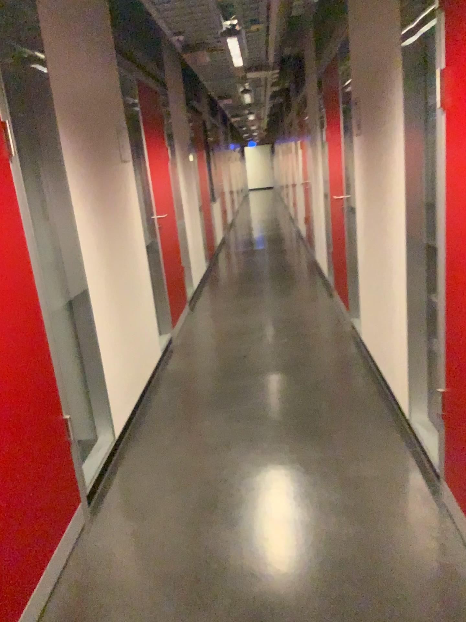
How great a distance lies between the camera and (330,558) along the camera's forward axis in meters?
1.86

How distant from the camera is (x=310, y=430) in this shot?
2.75 metres

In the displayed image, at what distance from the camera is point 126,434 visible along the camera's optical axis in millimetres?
2924

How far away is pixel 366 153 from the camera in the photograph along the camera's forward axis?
9.84 feet

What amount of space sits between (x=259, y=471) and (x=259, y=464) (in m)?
0.06

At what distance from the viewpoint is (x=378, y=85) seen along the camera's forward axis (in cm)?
257

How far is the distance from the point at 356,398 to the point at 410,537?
1152 millimetres

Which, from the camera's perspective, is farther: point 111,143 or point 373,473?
point 111,143

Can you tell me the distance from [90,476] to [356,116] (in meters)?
2.52

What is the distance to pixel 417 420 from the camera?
2.48 metres

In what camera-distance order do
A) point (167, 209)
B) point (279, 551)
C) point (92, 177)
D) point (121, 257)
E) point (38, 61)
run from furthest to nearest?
point (167, 209)
point (121, 257)
point (92, 177)
point (38, 61)
point (279, 551)

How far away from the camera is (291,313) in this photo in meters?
4.80

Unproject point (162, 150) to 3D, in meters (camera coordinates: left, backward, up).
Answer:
(0.61, -4.59, 1.35)

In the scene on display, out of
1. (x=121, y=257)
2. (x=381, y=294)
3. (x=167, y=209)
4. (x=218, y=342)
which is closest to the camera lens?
(x=381, y=294)

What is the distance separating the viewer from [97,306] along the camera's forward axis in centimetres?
262

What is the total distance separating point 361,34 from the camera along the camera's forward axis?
2.81 meters

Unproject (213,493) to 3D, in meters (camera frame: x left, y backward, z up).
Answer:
(0.08, -2.31, -0.84)

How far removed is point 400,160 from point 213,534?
5.79 ft

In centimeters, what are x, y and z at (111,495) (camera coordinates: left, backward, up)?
(55, -237, -87)

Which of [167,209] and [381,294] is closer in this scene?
[381,294]

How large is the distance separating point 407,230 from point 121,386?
5.71 ft

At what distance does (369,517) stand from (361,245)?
6.17 ft
